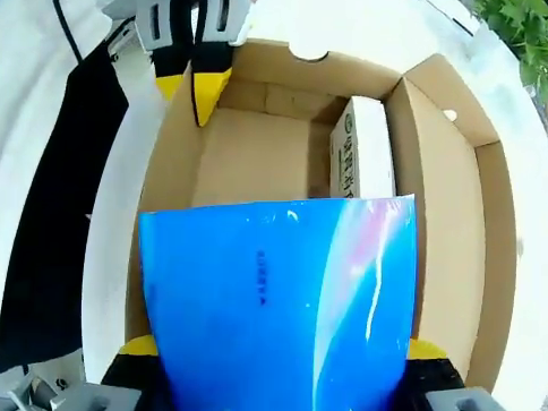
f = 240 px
From where the picture was taken, the blue tissue pack at [279, 330] is about 6.1 cm away.
The open shoe box at [448, 205] lies at roughly 13.5 cm from the camera.
Of the spot at [142, 162] and the spot at [324, 80], nearest the camera position is the spot at [324, 80].
The z-distance from the camera to the spot at [219, 79] is 13.7 cm.
The camera sees the spot at [397, 307] at a depth of 6.1 cm.
The spot at [351, 289] sits 6.2 cm from the camera.
